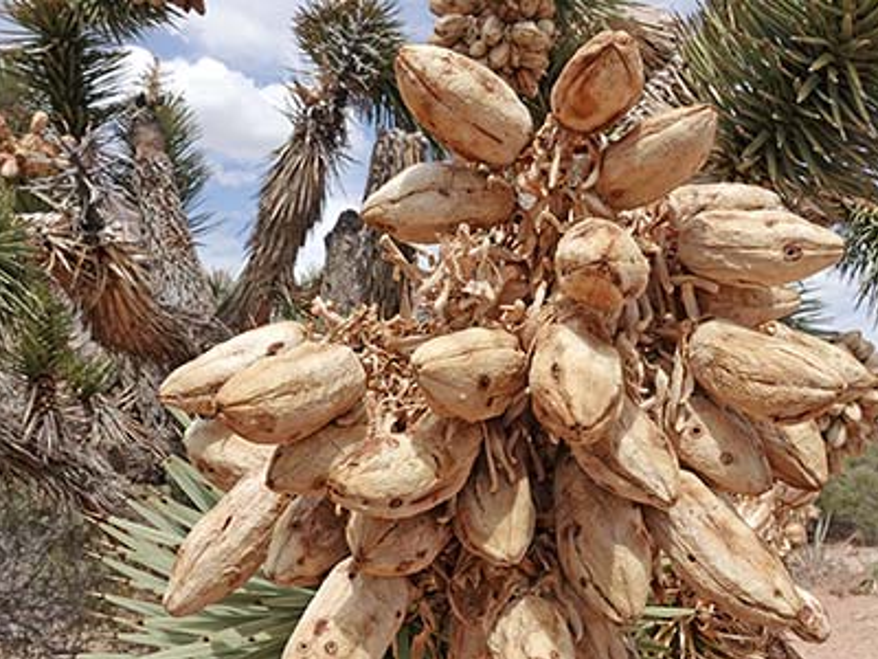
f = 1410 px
[request] Please tell me the depth of the dried seed pod at 767,372 as seen from the camera.
[reply] Approx. 59.7 cm.
[request] Please tell me the depth of the surface at 707,515 as seen from the camera.
[reply] Approx. 59.8 cm.
[request] Please tell me the depth of the surface at 479,475 as seen from the camera.
[reply] Approx. 60.2 cm.
[request] Please tell me the depth of the surface at 710,508 as seen from the camera.
[reply] Approx. 59.9 cm.
